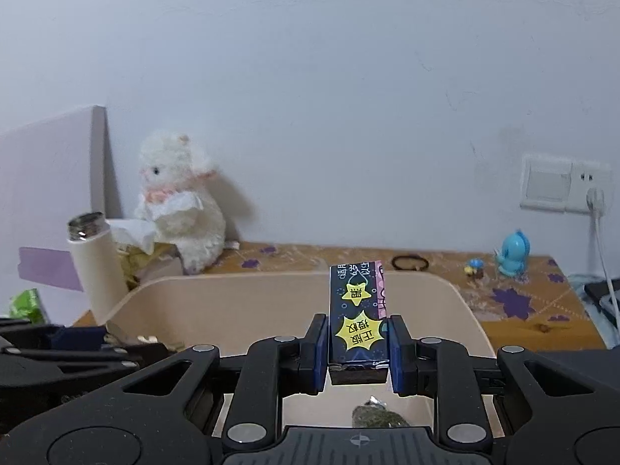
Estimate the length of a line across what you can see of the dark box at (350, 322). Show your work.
Physical span ≈ 1.9 cm
Edge pixels: (330, 323), (385, 321)
Span in pixels = √((385 − 330)² + (323 − 321)²) = 55 px
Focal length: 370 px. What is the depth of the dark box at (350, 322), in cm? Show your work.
Distance = focal length × physical span ÷ span in pixels = 370 × 1.9 ÷ 55 = 12.8 cm
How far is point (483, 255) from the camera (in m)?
0.62
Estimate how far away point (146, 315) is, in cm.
31.0
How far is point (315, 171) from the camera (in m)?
0.61
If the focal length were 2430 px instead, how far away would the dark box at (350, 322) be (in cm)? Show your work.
Distance = focal length × physical span ÷ span in pixels = 2430 × 1.9 ÷ 55 = 83.9 cm
